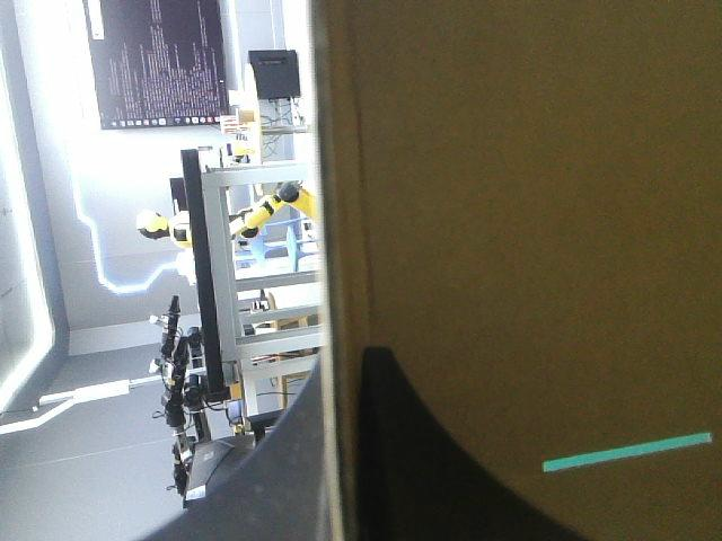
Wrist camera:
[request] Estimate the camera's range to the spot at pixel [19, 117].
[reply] about 4.04 metres
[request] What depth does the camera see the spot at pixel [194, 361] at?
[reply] about 1.81 metres
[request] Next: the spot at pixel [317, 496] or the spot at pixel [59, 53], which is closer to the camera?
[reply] the spot at pixel [317, 496]
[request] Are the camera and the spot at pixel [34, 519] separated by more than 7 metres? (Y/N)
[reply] N
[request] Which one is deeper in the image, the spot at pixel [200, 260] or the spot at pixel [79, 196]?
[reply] the spot at pixel [79, 196]
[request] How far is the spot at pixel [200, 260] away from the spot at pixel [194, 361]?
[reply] about 0.47 metres
